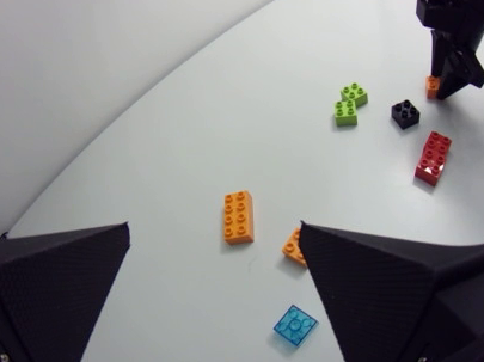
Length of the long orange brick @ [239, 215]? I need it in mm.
roughly 65 millimetres
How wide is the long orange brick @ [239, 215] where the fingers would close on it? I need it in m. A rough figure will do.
roughly 0.04 metres
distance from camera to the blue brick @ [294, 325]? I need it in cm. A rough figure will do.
roughly 21 centimetres
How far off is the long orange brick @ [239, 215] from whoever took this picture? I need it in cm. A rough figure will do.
roughly 32 centimetres
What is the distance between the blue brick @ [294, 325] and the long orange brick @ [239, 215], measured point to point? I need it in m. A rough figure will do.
roughly 0.15 metres
